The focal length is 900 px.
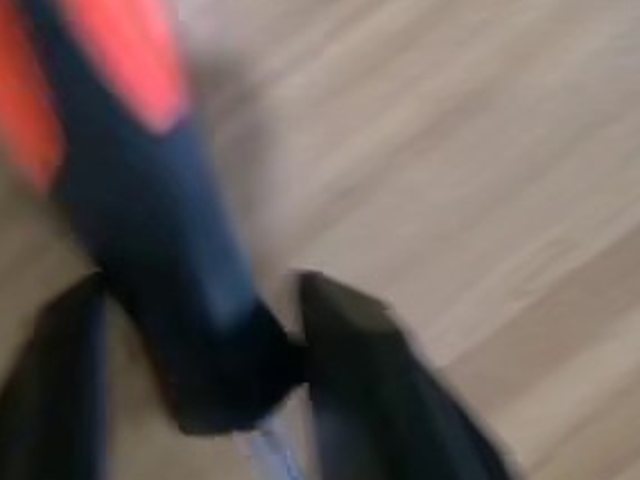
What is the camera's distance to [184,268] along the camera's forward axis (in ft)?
0.360

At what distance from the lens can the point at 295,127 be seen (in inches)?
5.23

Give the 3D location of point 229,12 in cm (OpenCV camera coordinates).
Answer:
(-1.3, -3.3, 13.0)

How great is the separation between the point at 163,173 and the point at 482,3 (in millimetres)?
57

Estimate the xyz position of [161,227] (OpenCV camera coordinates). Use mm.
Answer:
(-20, -2, 108)

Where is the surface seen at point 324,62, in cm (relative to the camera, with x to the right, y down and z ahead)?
(0.0, -2.6, 13.3)

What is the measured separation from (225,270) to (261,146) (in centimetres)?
2.7

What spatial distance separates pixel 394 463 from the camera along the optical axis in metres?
0.091

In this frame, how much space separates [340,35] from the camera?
0.133m

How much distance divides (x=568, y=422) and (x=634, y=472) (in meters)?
0.014

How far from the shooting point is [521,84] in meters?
0.139

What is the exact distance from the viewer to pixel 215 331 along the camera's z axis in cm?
11.2

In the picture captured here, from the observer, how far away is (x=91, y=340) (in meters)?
0.105

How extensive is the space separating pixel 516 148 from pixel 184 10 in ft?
0.175

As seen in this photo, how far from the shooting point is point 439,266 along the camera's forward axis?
0.139m

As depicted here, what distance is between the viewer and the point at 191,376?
11.4 cm

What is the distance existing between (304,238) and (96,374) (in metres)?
0.044

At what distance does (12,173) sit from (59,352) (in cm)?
3.5
